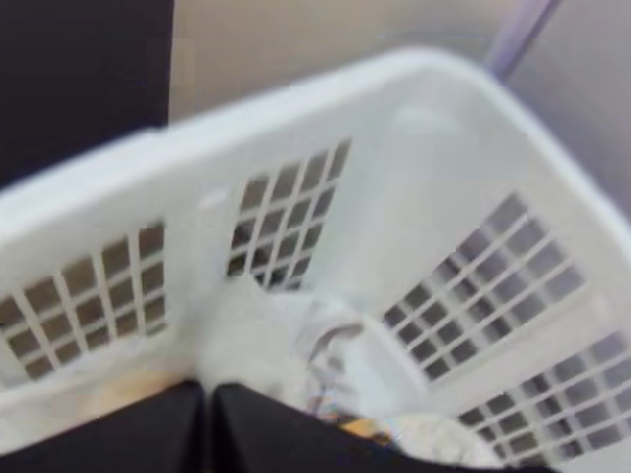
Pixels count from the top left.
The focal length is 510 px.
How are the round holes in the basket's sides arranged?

The holes are four-sided, not round, and form grids.

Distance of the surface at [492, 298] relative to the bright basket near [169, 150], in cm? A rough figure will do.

About 27 centimeters.

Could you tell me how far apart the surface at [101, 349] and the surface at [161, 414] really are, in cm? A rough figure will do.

About 25 centimeters.

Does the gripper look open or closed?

Closed, or nearly closed

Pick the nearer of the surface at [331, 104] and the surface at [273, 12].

The surface at [331, 104].

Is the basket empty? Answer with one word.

No

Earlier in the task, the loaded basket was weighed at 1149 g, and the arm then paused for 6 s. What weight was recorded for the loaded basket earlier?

The loaded basket was recorded at 1149 g.

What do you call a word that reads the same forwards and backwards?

A palindrome

